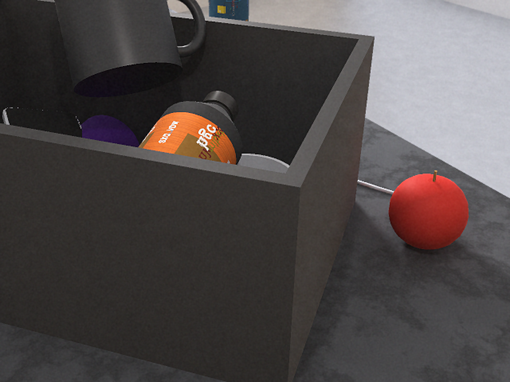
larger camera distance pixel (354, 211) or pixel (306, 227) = pixel (354, 211)
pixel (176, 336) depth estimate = 46 cm
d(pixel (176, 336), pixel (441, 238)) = 25 cm
